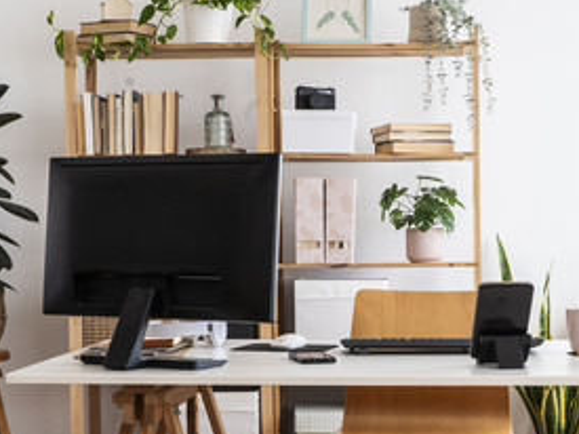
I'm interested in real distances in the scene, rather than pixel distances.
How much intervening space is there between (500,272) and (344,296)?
65 centimetres

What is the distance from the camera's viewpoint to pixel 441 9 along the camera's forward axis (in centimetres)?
391

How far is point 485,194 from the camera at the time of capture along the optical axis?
422 centimetres

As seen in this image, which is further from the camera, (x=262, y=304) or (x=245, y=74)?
(x=245, y=74)

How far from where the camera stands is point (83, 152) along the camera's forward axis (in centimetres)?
400

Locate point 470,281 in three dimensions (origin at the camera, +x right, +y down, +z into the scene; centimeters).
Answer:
(71, 25, 417)

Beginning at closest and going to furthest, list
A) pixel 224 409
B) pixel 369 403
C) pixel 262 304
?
1. pixel 262 304
2. pixel 369 403
3. pixel 224 409

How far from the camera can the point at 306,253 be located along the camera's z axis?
3.95 m

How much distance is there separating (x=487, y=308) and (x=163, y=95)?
6.47 feet

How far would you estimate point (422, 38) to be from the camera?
3.94 m

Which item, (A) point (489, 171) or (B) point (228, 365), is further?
(A) point (489, 171)

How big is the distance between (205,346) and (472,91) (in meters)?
2.02

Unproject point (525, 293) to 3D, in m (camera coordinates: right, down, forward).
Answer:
(0.51, 0.17, 2.31)

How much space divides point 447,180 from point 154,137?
1.15 m

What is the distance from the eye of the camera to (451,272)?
4.17 metres

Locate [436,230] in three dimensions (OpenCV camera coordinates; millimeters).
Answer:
(546, 51, 3943)

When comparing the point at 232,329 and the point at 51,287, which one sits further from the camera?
the point at 232,329

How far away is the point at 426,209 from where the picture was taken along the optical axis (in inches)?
153

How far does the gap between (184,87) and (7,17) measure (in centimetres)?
77

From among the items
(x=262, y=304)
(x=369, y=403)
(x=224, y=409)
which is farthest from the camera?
(x=224, y=409)

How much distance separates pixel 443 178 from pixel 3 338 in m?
1.87

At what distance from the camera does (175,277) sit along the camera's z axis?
2413mm

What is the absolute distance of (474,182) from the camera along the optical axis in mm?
3865
